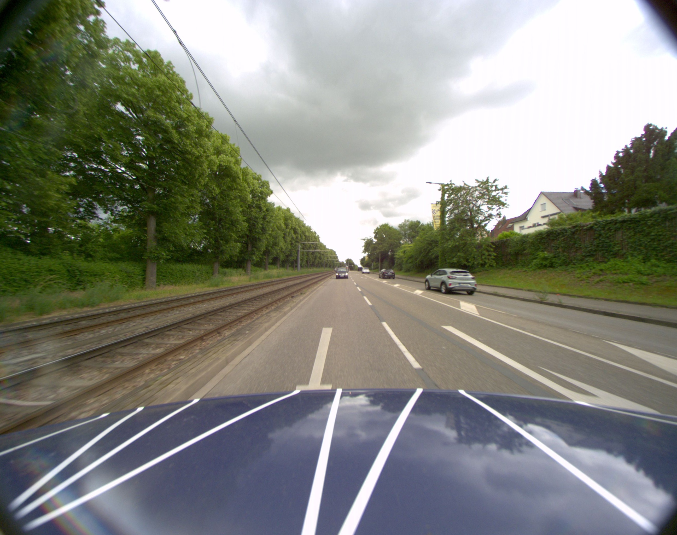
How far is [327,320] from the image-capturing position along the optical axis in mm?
7654

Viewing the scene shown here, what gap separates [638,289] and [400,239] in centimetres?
5378

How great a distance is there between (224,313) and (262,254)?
103 feet

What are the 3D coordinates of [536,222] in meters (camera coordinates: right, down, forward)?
(31.90, -7.77, 38.66)

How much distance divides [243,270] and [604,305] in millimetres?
32350

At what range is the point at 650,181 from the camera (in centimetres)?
1771

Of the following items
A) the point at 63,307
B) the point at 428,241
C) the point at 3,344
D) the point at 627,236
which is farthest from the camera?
the point at 428,241

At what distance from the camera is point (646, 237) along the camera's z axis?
39.6 ft

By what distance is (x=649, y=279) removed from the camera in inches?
429

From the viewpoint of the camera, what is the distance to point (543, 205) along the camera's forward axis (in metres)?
37.5

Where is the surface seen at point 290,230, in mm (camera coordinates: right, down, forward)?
(-9942, -8011, 47783)

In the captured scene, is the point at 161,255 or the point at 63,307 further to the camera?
the point at 161,255

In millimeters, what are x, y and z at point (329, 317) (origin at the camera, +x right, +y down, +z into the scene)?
(-354, 1598, 8128)

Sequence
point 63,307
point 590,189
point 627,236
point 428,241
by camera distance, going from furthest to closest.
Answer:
point 428,241 → point 590,189 → point 627,236 → point 63,307

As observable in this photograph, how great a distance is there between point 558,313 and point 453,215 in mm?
16403

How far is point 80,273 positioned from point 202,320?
28.0 ft

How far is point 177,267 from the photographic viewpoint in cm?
1889

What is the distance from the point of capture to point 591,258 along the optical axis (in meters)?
14.6

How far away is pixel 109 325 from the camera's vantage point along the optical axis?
26.1 feet

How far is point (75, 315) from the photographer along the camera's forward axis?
8230mm

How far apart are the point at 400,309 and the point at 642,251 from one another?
44.7ft

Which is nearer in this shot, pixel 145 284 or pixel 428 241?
pixel 145 284

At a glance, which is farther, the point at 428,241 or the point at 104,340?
the point at 428,241
